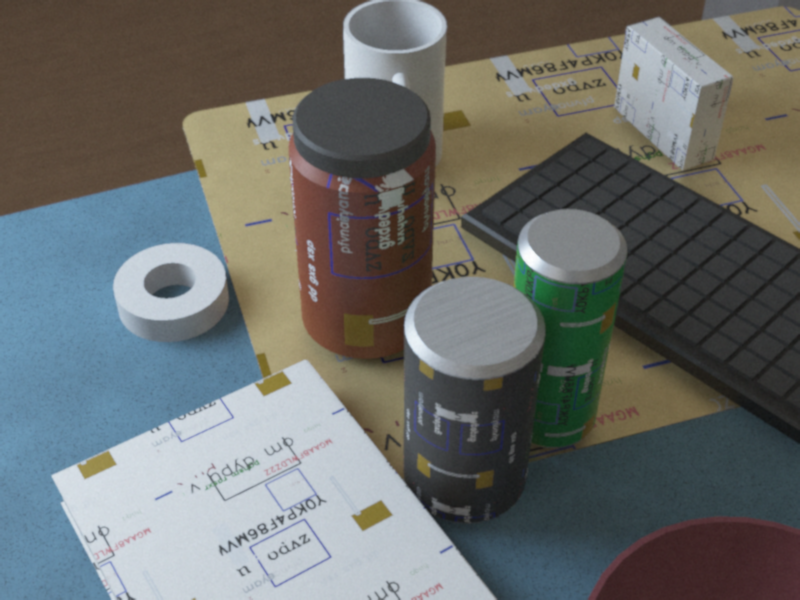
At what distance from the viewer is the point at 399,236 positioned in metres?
0.63

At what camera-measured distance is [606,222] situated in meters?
0.58

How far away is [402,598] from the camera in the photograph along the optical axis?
555mm

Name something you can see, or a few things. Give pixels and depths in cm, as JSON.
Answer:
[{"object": "box", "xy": [672, 92], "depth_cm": 80.6}]

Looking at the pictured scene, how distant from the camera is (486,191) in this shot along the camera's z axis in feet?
2.65

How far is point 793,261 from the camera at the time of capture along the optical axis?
739mm

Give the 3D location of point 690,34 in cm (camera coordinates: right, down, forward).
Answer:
(23.5, -21.5, 95.1)

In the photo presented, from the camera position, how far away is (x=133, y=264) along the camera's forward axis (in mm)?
730

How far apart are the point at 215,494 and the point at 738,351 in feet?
1.02

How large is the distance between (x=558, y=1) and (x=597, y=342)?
224.4 cm

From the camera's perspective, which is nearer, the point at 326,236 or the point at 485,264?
the point at 326,236

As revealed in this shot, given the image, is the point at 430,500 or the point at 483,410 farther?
the point at 430,500

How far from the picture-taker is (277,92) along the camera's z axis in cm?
244.6

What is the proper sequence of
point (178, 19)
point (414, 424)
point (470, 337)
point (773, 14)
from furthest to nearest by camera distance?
1. point (178, 19)
2. point (773, 14)
3. point (414, 424)
4. point (470, 337)

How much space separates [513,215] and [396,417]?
0.579 feet

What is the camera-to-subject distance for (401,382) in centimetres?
68.5

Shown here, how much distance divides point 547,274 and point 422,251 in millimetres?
111

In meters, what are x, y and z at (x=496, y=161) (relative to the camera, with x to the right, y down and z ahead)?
(0.068, -0.098, 0.832)
